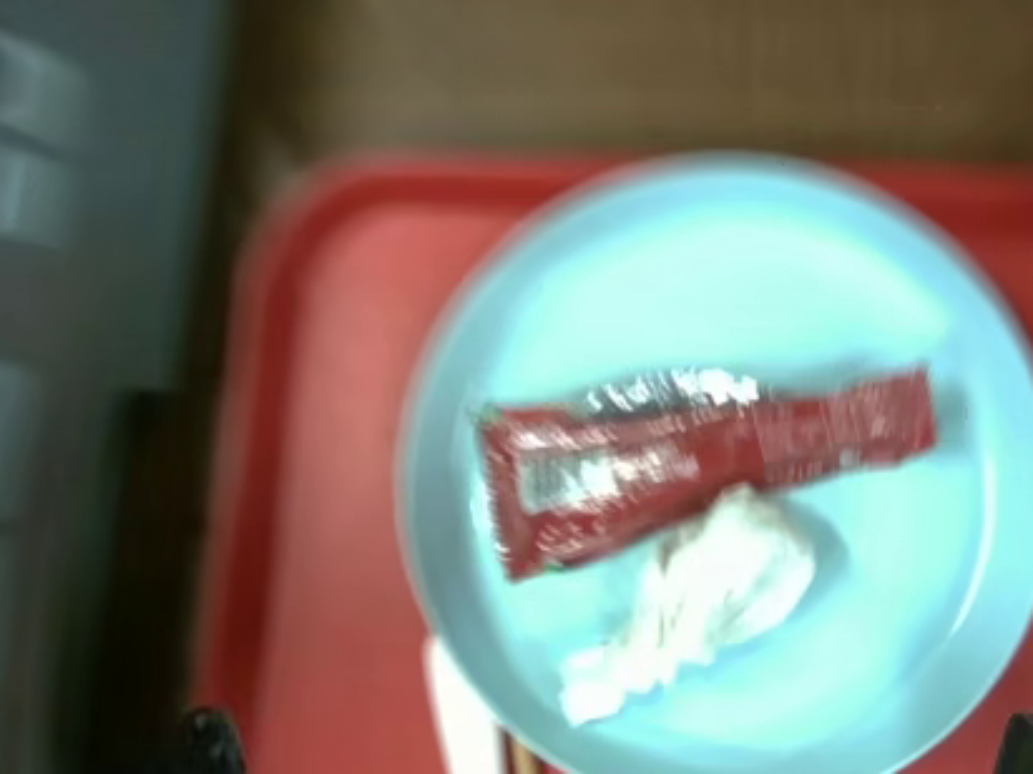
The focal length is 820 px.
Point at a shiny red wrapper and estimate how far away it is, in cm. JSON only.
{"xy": [599, 478], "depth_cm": 24.2}
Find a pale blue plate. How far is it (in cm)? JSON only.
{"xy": [737, 262], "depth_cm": 23.7}
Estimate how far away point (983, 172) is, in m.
0.241
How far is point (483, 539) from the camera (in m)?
0.258
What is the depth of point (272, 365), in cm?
27.8
